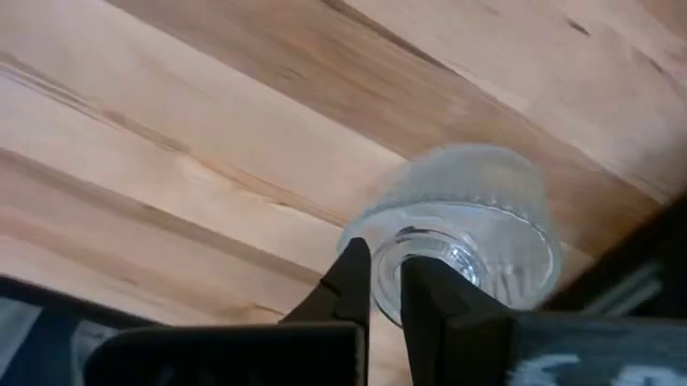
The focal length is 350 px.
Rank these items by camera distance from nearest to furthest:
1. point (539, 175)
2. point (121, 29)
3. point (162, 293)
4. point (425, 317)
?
1. point (425, 317)
2. point (121, 29)
3. point (539, 175)
4. point (162, 293)

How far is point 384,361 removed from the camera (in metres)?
0.224

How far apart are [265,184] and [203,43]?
6.1 centimetres

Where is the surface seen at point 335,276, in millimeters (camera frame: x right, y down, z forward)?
(-3, 19, 78)

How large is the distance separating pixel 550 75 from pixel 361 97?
76 mm

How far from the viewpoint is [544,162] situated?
157 millimetres

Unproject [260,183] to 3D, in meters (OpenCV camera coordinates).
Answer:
(-0.040, -0.004, 0.156)

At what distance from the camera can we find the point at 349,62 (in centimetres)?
13.2

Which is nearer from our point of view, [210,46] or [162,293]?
[210,46]

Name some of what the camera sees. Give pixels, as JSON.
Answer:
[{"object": "clear vase", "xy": [463, 227]}]

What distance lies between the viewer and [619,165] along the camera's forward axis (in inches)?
6.25

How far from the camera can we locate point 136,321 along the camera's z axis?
195 mm

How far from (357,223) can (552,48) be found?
10.5cm

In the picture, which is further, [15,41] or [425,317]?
[15,41]

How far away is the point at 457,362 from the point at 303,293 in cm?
14.7

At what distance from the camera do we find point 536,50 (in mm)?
132

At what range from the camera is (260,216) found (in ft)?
0.540

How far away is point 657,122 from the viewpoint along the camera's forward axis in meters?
0.149
